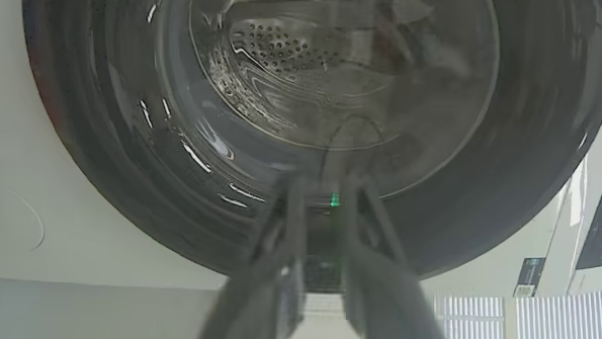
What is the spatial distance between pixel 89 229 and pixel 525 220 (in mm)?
483

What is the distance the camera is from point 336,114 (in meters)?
0.513

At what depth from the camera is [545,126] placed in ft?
1.370

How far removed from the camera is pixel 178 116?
49.0 centimetres

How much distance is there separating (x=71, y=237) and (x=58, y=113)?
0.210m

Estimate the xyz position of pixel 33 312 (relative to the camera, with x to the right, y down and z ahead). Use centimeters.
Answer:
(-42.1, 22.6, 81.8)

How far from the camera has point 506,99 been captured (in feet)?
1.397

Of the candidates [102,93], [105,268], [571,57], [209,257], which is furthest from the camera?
[105,268]

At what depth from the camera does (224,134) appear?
531mm

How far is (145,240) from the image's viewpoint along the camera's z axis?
0.598m

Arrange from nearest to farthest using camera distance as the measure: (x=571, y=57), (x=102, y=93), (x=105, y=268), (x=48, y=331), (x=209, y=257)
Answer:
(x=571, y=57) < (x=102, y=93) < (x=209, y=257) < (x=105, y=268) < (x=48, y=331)

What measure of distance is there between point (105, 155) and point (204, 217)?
4.45 inches

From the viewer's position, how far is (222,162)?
1.719 ft

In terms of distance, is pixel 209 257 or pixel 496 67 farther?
pixel 209 257

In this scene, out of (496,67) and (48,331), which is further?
(48,331)

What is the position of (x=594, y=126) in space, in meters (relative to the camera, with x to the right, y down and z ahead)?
(0.250, -0.036, 0.401)

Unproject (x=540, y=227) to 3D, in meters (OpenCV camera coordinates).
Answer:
(0.261, 0.064, 0.522)

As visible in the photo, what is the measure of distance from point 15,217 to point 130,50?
29.7 centimetres

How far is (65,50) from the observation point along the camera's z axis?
16.90 inches

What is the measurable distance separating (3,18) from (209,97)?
0.195 m

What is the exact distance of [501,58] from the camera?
41.3cm

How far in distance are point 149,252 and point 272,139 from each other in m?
0.210
